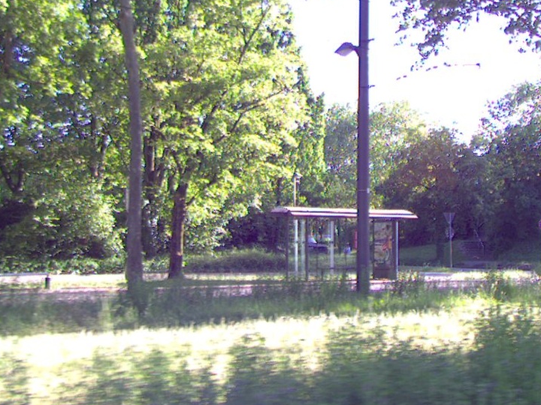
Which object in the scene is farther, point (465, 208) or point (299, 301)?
point (465, 208)

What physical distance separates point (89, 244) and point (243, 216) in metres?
11.7

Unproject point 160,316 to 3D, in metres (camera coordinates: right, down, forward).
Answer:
(-1.77, 1.78, 11.89)

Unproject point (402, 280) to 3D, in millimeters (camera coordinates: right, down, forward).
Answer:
(3064, 1761, 17056)

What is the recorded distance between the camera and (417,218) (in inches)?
2202

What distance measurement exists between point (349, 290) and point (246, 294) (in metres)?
3.43

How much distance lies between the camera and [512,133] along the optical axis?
6142 centimetres

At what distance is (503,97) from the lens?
66.6m

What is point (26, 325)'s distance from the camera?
10943 millimetres

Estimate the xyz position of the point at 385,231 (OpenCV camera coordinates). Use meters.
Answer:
(4.56, 1.11, 29.14)

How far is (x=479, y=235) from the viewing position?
61.9m

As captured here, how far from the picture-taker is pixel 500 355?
409 cm

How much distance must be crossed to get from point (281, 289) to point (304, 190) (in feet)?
85.5

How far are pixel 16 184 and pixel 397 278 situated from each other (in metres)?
25.0

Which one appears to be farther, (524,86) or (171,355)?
(524,86)

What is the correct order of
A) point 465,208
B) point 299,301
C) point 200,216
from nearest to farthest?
point 299,301, point 200,216, point 465,208

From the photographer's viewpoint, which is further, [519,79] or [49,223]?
[519,79]

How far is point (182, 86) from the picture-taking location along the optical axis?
84.0 feet

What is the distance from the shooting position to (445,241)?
6182 cm

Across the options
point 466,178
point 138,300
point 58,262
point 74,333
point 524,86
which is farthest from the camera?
point 524,86

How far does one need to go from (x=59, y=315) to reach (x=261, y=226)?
2929cm

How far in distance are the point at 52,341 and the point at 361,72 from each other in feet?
37.3

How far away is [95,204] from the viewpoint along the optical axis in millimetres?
30402
